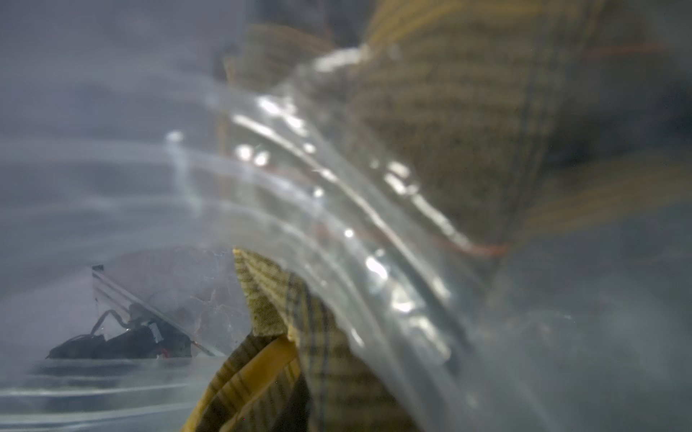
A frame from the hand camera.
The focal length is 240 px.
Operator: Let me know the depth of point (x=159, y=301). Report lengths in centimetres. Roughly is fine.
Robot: about 42 cm
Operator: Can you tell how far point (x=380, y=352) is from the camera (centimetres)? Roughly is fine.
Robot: about 7 cm
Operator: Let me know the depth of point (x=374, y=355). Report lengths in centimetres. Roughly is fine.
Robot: about 7 cm
